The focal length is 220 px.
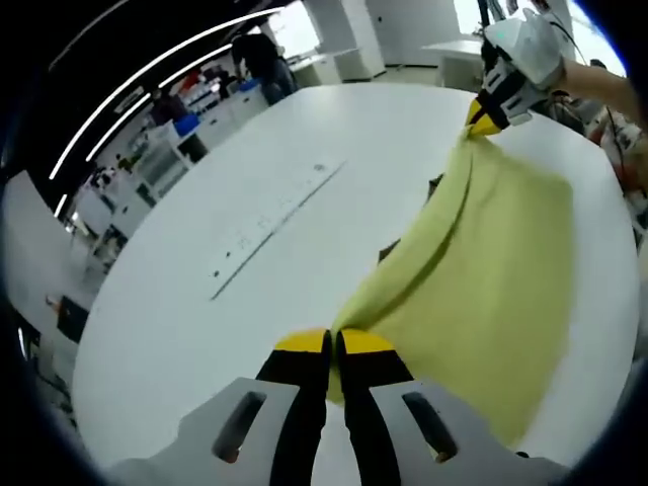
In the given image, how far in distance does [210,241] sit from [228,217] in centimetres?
5.4

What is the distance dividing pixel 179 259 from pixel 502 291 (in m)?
0.465

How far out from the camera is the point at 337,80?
2409 mm

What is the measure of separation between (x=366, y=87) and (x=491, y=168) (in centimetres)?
56.3

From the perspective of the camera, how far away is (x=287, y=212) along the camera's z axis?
298 mm

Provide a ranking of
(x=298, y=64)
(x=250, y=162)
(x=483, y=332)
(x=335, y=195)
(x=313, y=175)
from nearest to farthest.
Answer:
(x=483, y=332), (x=335, y=195), (x=313, y=175), (x=250, y=162), (x=298, y=64)

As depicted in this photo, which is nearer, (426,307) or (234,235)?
(426,307)

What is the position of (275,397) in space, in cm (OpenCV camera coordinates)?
(-1.8, 5.1, 5.3)

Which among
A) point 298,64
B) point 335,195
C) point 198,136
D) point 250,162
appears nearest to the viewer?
point 335,195

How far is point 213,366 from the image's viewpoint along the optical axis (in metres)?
0.185

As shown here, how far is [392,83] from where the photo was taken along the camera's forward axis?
21.69 inches

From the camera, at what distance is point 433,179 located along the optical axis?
249 mm

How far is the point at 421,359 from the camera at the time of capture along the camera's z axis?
0.412 ft

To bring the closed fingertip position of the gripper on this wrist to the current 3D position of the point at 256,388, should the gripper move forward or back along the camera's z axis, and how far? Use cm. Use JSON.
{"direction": "back", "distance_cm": 6.8}

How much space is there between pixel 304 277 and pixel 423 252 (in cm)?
12.5

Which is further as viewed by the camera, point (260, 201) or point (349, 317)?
point (260, 201)

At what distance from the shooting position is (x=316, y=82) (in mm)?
2175

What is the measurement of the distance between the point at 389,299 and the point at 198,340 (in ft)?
0.778

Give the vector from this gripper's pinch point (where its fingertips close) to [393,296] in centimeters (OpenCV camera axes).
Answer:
(4.4, -1.0, 1.7)

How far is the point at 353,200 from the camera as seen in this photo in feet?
0.891

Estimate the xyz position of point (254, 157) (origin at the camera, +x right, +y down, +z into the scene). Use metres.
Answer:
(-0.186, -0.191, 0.460)

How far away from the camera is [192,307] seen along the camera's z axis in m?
0.246

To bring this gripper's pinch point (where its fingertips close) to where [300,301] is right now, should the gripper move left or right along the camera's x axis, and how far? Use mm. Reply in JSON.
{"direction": "left", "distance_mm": 31}

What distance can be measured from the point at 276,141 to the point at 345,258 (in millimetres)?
391

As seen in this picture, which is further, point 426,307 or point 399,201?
point 399,201

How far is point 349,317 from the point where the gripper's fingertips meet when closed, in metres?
0.013

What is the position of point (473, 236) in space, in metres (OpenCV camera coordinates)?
(0.127, -0.002, 0.165)
